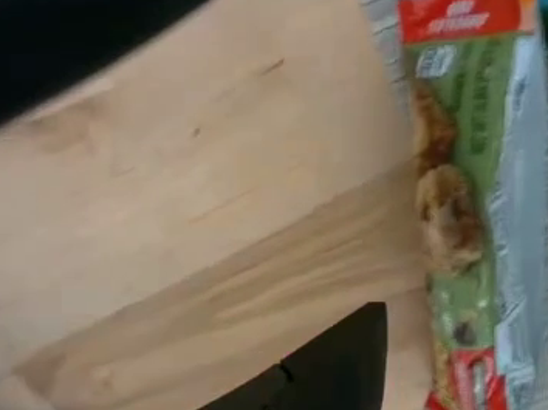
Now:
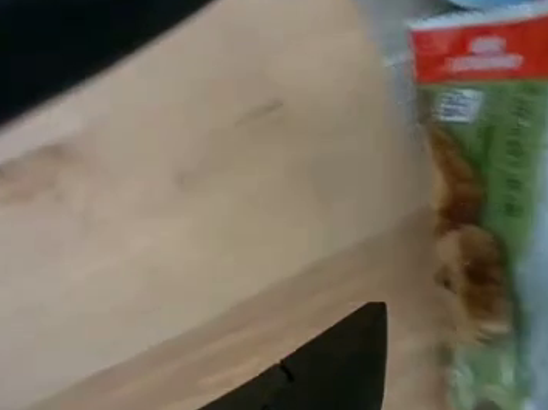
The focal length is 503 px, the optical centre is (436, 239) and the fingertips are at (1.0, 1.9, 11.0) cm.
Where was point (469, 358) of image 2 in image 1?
[448, 284]
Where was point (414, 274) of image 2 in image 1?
[401, 215]
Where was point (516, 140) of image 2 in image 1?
[482, 88]
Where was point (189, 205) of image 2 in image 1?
[204, 154]
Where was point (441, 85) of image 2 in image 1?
[422, 44]
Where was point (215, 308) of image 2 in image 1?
[227, 249]
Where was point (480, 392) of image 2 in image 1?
[458, 315]
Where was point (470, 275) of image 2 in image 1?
[446, 210]
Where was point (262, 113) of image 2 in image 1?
[269, 71]
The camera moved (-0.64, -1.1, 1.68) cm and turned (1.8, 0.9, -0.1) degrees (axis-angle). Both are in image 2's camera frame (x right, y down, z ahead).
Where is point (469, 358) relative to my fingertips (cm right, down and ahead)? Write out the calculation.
Match in image 1: (448, 284)
Lens distortion: small
Corrected for the turn = (448, 284) rotated by (-1.8, -0.9, 0.1) degrees = (440, 300)
Shift in y = 300 - 358 = -58 px
Pixels from centre = 300 - 239 = 61 px
Depth = (focal length * move down - pixels from centre * move ahead) / shift = (503 * (-1.1) - 61 * 1.68) / (-58) = (-553.3 - 102.48) / (-58) = -655.78 / (-58) = 11.3 cm
Right of the camera = (x - centre x) * depth / focal length = (469 - 436) * 11.3 / 503 = 0.7 cm
Down from the camera = (y - centre y) * depth / focal length = (358 - 239) * 11.3 / 503 = 2.7 cm
Offset = (right, down, depth) - fingertips = (0.7, 2.7, 11.3) - (1.0, 1.9, 11.0) = (-0.3, 0.8, 0.3) cm
Between the fingers? yes
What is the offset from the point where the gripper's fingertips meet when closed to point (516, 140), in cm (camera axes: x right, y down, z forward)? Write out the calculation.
Match in image 1: (482, 88)
Lens distortion: small
Corrected for the turn = (482, 88) rotated by (-1.8, -0.9, 0.1) degrees = (474, 105)
Shift in x = 474 - 516 = -42 px
Pixels from centre = 474 - 436 = 38 px
Depth = (focal length * move right - pixels from centre * move ahead) / shift = (503 * (-0.64) - 38 * 1.68) / (-42) = (-321.92 - 63.84) / (-42) = -385.76 / (-42) = 9.2 cm
Right of the camera = (x - centre x) * depth / focal length = (516 - 436) * 9.2 / 503 = 1.5 cm
Down from the camera = (y - centre y) * depth / focal length = (140 - 239) * 9.2 / 503 = -1.8 cm
Offset = (right, down, depth) - fingertips = (1.5, -1.8, 9.2) - (1.0, 1.9, 11.0) = (0.5, -3.7, -1.8) cm
Between the fingers? no
